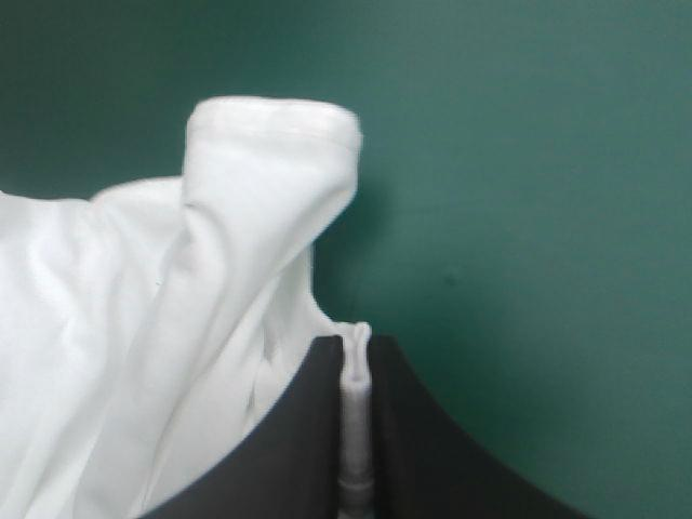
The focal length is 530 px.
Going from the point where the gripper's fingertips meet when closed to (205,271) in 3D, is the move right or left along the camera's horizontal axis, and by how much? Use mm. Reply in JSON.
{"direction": "left", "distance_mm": 40}

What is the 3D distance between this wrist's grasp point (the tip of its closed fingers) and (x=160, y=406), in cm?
6.3

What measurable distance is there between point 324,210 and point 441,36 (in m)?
0.091

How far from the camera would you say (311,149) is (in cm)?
14.9

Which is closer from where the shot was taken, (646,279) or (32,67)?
(646,279)

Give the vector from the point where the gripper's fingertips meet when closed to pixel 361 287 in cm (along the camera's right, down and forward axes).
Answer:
(0.5, -1.2, 7.7)

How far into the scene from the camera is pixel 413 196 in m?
0.199

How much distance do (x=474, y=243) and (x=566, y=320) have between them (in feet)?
0.133

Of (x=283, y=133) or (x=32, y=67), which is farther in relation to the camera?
(x=32, y=67)

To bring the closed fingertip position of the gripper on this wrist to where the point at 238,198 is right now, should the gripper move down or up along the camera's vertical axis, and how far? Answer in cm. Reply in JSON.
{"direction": "up", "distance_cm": 4.2}

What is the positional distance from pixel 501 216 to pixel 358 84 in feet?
0.241

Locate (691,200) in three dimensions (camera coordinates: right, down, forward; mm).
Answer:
(117, -11, 182)

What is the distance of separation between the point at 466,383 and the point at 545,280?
0.046 meters

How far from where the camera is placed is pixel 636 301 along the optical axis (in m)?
0.184

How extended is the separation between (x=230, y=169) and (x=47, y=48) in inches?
5.81

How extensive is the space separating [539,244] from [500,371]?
4.7 centimetres

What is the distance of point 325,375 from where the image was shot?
98 mm

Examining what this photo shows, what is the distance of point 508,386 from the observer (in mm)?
188

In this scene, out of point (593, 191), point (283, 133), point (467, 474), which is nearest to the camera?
point (467, 474)

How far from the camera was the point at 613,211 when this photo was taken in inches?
7.35

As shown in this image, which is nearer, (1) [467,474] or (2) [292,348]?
(1) [467,474]

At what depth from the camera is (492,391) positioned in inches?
7.43

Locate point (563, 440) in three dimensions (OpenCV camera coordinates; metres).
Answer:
(0.075, 0.070, 0.184)

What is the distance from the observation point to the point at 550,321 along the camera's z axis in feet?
0.616

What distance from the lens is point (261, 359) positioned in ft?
0.522

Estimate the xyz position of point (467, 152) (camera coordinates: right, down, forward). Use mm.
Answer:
(45, -30, 197)

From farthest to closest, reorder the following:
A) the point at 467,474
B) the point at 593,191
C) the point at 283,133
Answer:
the point at 593,191
the point at 283,133
the point at 467,474
